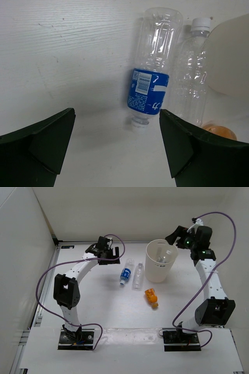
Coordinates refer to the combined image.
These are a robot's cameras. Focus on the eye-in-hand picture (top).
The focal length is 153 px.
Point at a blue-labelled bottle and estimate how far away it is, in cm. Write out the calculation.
Pixel: (150, 91)
Opposite edges: (140, 128), (165, 8)
Apparent size = sqrt((165 - 140)^2 + (128 - 8)^2) = 123 px
Physical size ≈ 19.7 cm
Depth = focal length * physical size / apparent size = 153 * 19.7 / 123 = 24.5 cm
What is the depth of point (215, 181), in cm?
6.4
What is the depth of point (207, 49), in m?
0.275
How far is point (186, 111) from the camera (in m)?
0.345
